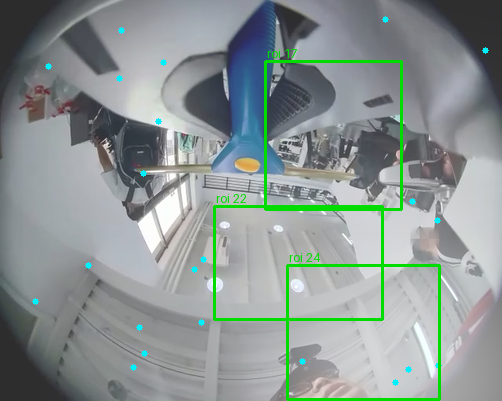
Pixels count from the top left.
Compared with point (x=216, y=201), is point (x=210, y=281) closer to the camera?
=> yep
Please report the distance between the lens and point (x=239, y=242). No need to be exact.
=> The depth is 6.6 m.
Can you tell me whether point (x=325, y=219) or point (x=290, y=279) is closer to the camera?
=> Going with point (x=290, y=279).
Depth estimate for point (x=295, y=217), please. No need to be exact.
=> 7.6 m, roughly.
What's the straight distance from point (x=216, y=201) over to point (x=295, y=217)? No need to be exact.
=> They're about 5.2 m apart.
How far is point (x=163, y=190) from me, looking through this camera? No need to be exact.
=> I'd say 3.5 m.
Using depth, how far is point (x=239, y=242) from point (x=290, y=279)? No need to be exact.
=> I get 3.4 m.
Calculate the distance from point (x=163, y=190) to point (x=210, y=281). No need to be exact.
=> About 3.5 m, straight-line.
